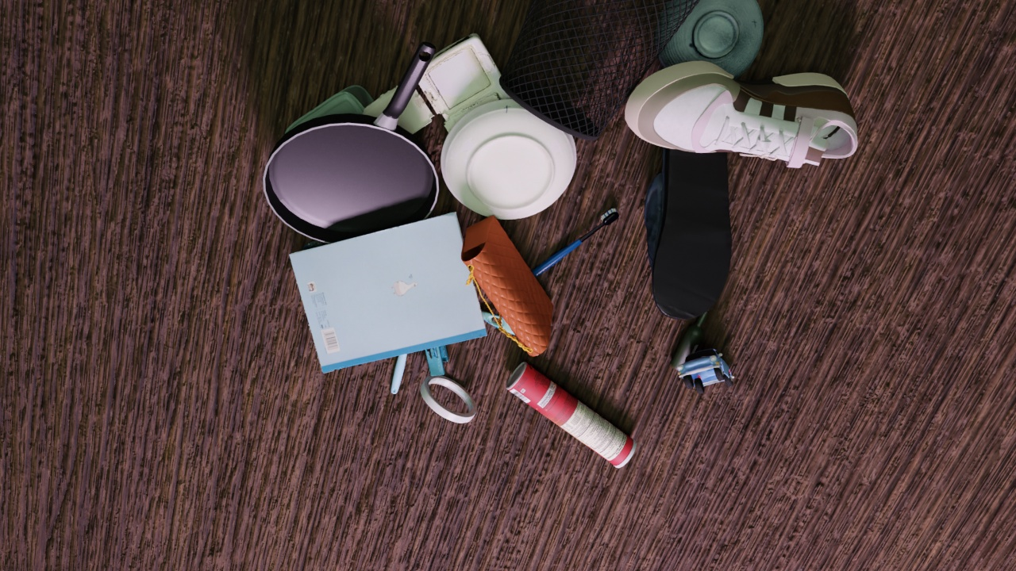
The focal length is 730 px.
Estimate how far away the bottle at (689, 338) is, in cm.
106.8
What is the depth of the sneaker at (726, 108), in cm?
87.8
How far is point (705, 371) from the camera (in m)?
1.002
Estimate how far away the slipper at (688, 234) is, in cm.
98.5
